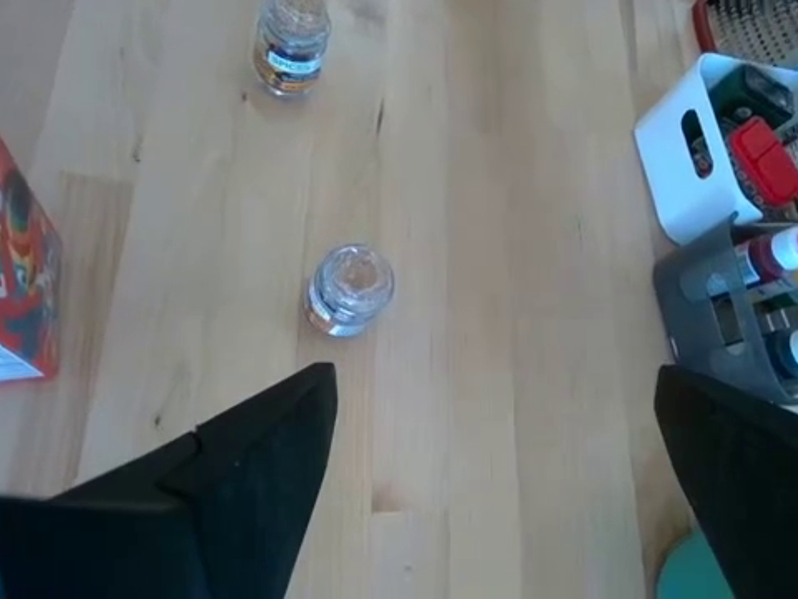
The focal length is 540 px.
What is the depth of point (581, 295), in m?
0.40
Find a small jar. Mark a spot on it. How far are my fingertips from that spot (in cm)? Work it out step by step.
Where the fingertips would meet: at (502, 388), depth: about 10.9 cm
Small jar: at (308, 30), depth: about 30.4 cm
Ahead = object depth - fingertip depth = 30.4 - 10.9 = 19.5 cm
Right of the fingertips: about -9.1 cm
Down from the fingertips: about -16.9 cm
Total distance = sqrt(ahead^2 + right^2 + down^2) = sqrt(19.5^2 + (-9.1)^2 + (-16.9)^2) = 27.4 cm
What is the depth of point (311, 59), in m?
0.32
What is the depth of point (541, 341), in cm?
37.6
